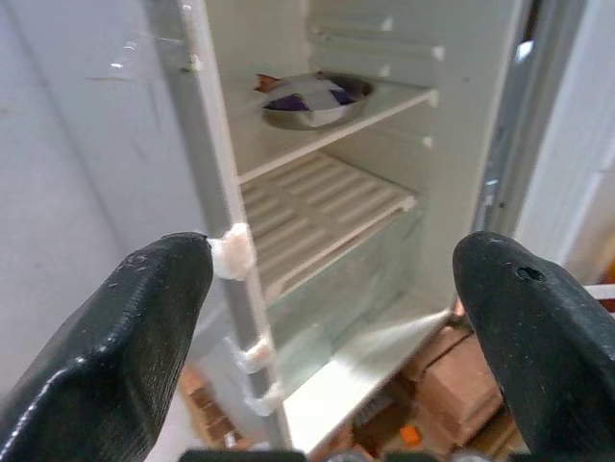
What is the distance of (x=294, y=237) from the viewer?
1.861ft

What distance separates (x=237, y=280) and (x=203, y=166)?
0.342 ft

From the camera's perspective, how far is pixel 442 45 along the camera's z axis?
21.02 inches

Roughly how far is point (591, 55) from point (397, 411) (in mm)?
747

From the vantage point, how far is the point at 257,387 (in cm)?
41.1

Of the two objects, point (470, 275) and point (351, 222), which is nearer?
point (470, 275)

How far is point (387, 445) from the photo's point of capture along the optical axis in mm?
811

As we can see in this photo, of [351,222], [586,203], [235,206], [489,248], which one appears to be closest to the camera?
[489,248]

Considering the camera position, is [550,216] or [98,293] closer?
[98,293]

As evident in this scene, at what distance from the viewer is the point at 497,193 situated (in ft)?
1.929

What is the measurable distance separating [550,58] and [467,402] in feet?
1.854

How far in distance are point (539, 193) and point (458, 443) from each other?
507 millimetres

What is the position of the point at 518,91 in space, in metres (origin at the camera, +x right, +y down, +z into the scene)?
(0.262, -0.175, 0.501)

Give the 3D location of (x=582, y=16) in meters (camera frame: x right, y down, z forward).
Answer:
(0.291, -0.229, 0.424)

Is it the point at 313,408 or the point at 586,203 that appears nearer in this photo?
the point at 586,203

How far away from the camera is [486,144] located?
0.560m

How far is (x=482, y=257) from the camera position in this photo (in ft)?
0.292

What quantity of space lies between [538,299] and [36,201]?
2.356 feet

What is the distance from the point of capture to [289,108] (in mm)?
454

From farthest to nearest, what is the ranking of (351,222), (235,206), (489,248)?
(351,222), (235,206), (489,248)

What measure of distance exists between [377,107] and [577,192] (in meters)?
0.270

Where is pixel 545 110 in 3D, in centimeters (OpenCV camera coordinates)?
(29.2, -14.9, 49.2)

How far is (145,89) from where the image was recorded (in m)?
0.236
